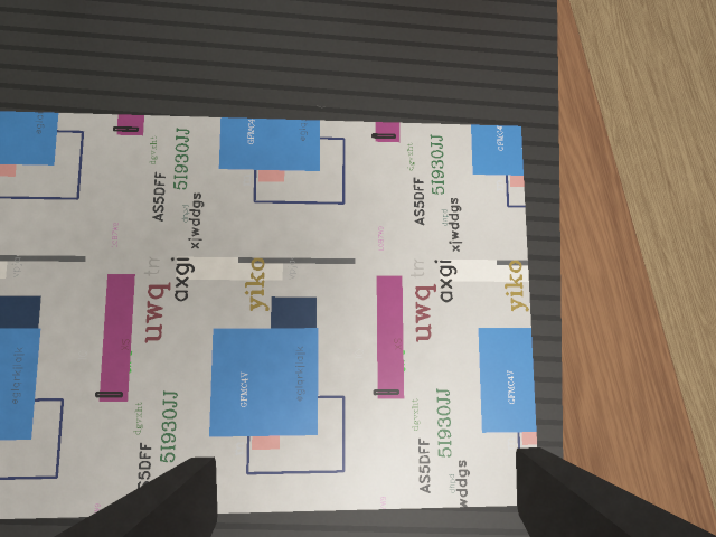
Prompt: Quick one: the spot at pixel x=106, y=472 nearer the lens than the spot at pixel x=575, y=107?
Response: yes

Prompt: Can you estimate how far the spot at pixel x=200, y=327 is from the spot at pixel x=528, y=182, in inches? Just the number.
Response: 7.9

Prompt: Now find how far the spot at pixel x=575, y=107 is from the spot at pixel x=314, y=226. Answer in inches. Just the number.
Response: 6.8

